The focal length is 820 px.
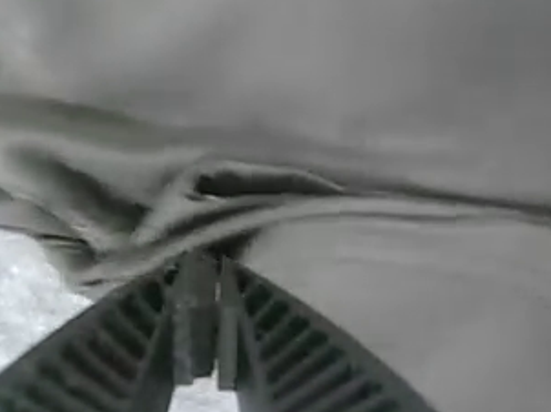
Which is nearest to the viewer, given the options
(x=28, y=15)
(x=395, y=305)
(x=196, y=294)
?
(x=196, y=294)

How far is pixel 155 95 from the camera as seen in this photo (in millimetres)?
181

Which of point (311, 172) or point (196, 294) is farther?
point (311, 172)

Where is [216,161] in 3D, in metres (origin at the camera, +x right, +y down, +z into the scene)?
(-0.014, -0.010, 0.187)

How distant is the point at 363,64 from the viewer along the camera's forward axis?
0.584 feet

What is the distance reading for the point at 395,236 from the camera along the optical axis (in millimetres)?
186

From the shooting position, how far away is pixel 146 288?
0.410 ft

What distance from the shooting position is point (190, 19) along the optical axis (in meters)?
0.171

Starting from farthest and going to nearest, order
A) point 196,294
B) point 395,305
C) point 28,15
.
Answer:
1. point 395,305
2. point 28,15
3. point 196,294

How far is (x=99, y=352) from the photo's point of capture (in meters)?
0.110

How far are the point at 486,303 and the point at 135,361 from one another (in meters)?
0.106

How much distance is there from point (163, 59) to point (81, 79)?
0.019 m

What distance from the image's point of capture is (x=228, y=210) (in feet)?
0.615

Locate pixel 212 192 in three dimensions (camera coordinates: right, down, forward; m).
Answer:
(-0.015, -0.003, 0.190)

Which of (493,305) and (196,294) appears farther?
(493,305)

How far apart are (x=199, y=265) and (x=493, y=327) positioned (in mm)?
88

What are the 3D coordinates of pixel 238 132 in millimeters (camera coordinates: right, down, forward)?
(-9, -17, 186)

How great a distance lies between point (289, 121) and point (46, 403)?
3.97 inches

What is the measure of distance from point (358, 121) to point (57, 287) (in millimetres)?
88

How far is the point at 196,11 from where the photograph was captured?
0.558 feet

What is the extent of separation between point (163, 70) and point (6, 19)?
0.113 ft

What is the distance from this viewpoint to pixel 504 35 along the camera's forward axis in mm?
174
